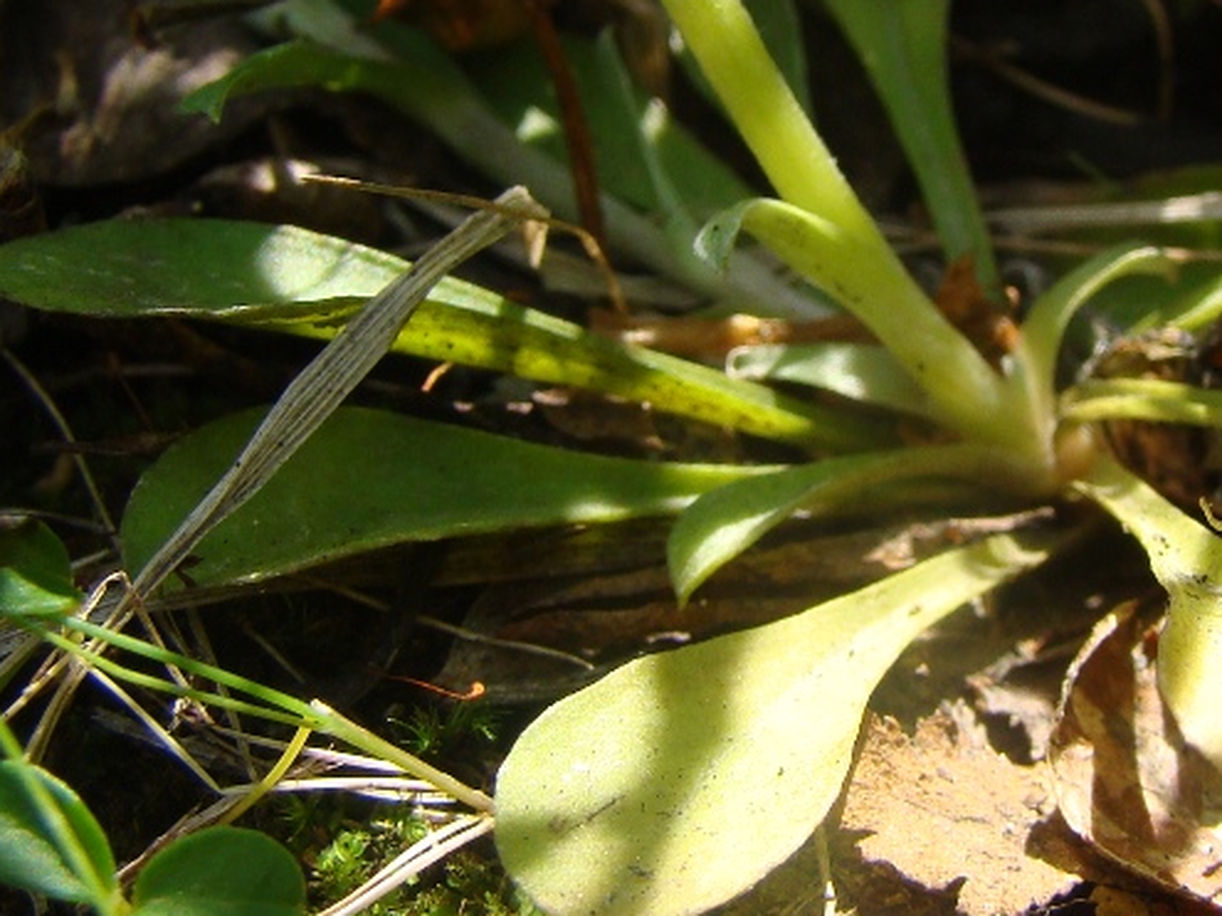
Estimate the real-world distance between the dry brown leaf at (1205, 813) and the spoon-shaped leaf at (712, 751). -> 2.5 centimetres
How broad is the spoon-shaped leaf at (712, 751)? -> 1.2 centimetres
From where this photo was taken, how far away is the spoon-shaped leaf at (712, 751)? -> 11.9 centimetres
